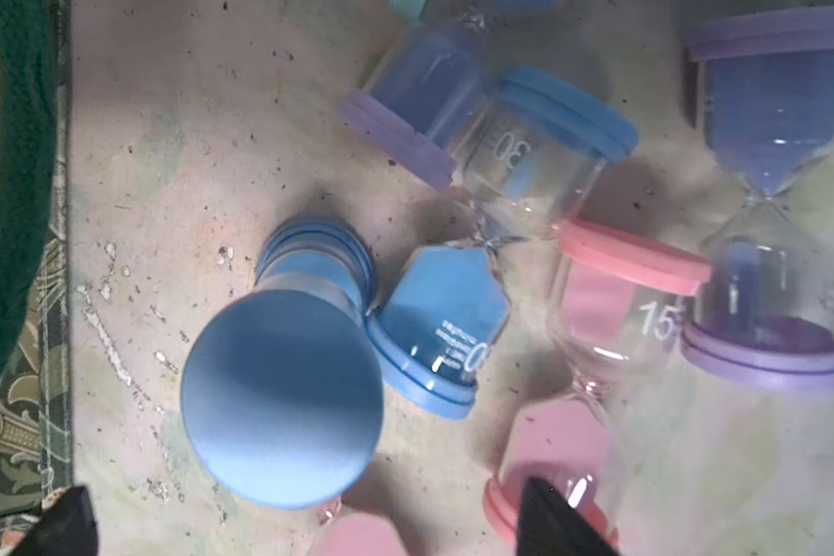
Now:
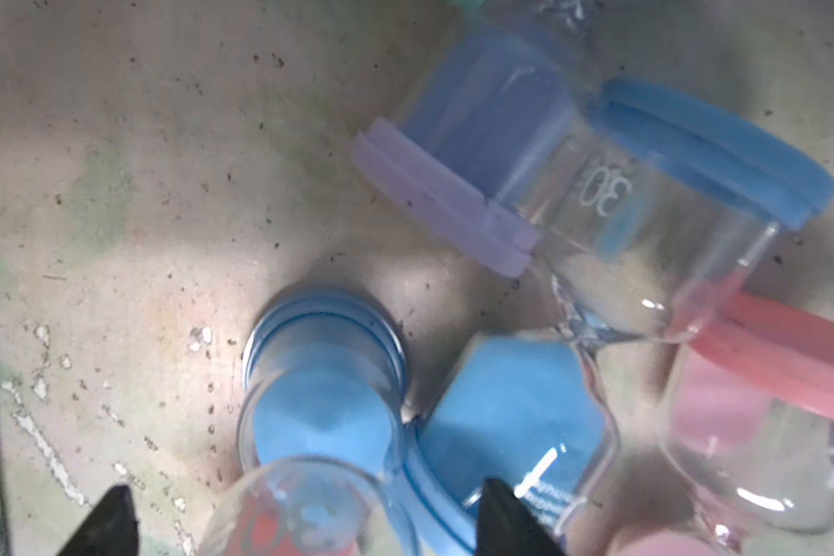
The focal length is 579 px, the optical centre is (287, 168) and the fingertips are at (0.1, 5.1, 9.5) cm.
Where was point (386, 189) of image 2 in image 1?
[357, 128]
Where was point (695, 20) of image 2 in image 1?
[571, 36]
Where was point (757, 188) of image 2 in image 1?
[590, 133]
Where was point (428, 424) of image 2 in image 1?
[384, 309]
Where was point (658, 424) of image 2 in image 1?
[551, 323]
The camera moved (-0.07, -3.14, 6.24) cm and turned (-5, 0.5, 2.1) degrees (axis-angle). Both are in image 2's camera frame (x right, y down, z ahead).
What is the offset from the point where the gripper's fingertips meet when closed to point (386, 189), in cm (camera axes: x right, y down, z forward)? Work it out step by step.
Same point in image 1: (357, 128)
Lens distortion: small
Without the rotation = (357, 128) rotated by (5, -0.5, -2.1) degrees = (350, 74)
Disparity in y = 74 - 189 = -115 px
Pixels from centre = 74 - 168 = -94 px
Depth = (focal length × move down - pixels from centre × move ahead) / disparity = (579 × (-3.14) - (-94) × 6.24) / (-115) = (-1818.06 - (-586.56)) / (-115) = -1231.5 / (-115) = 10.7 cm
Right of the camera = (x - centre x) × depth / focal length = (386 - 287) × 10.7 / 579 = 1.8 cm
Down from the camera = (y - centre y) × depth / focal length = (189 - 168) × 10.7 / 579 = 0.4 cm
From the fingertips = (right, down, depth) - fingertips = (1.8, 0.4, 10.7) - (0.1, 5.1, 9.5) = (1.7, -4.7, 1.2) cm
Is that point where the fingertips would close? no
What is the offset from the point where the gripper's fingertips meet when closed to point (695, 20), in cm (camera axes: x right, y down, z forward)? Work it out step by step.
Same point in image 1: (571, 36)
Lens distortion: small
Without the rotation = (571, 36) rotated by (5, -0.5, -2.1) degrees = (566, -28)
Disparity in x = 566 - 695 = -129 px
Pixels from centre = 566 - 287 = 279 px
Depth = (focal length × move right - pixels from centre × move ahead) / disparity = (579 × (-0.07) - 279 × 6.24) / (-129) = (-40.53 - 1740.96) / (-129) = -1781.49 / (-129) = 13.8 cm
Right of the camera ≈ 9.7 cm
Down from the camera ≈ -3.3 cm
From the fingertips = (right, down, depth) - fingertips = (9.7, -3.3, 13.8) - (0.1, 5.1, 9.5) = (9.6, -8.4, 4.3) cm
Is that point where the fingertips would close? no
